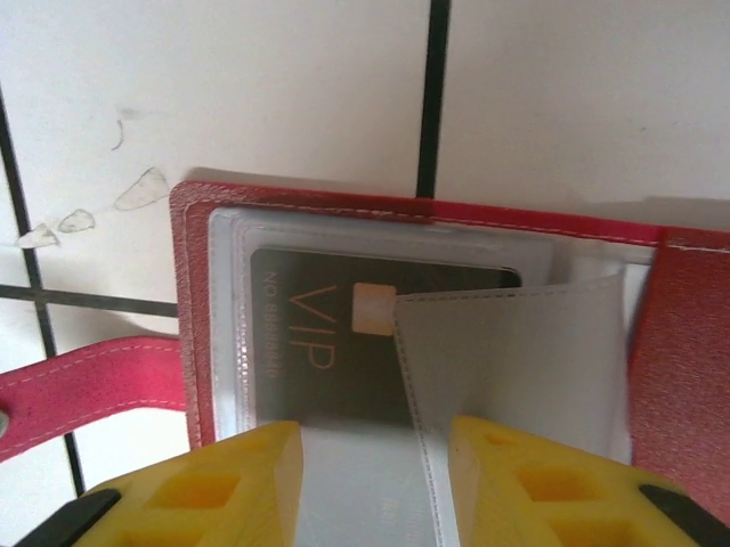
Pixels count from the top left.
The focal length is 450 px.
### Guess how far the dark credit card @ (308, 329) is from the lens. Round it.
10 centimetres

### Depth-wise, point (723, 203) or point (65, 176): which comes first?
point (723, 203)

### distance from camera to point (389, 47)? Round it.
9 centimetres

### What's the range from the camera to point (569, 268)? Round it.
9 centimetres

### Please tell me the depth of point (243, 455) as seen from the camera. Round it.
7 centimetres

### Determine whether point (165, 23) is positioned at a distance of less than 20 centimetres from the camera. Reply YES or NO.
YES

